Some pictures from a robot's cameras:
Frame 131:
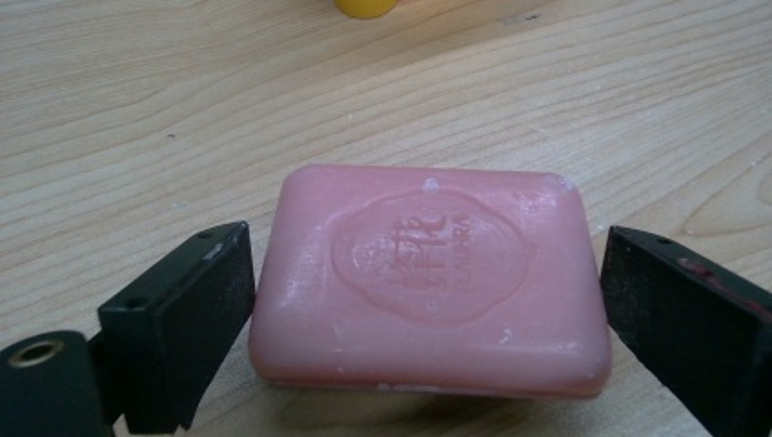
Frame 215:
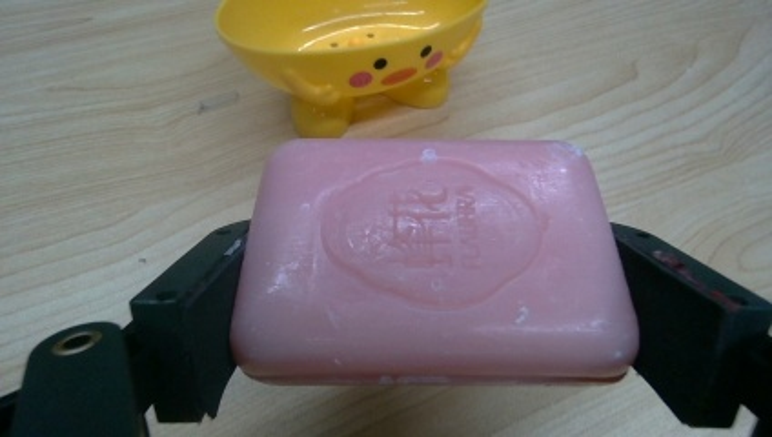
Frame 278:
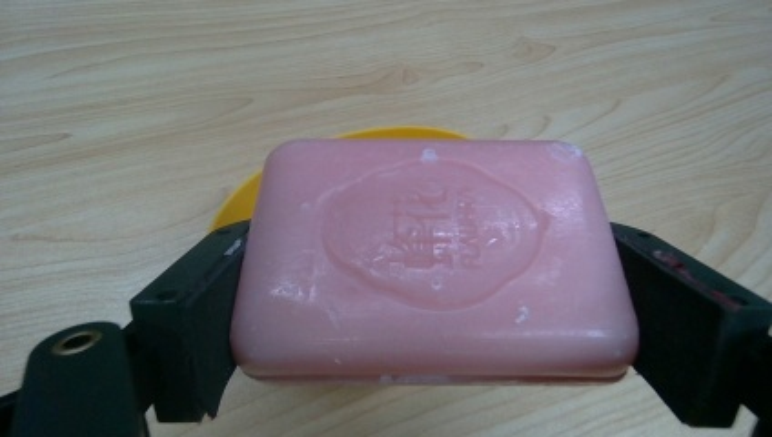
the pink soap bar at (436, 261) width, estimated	5.1 centimetres
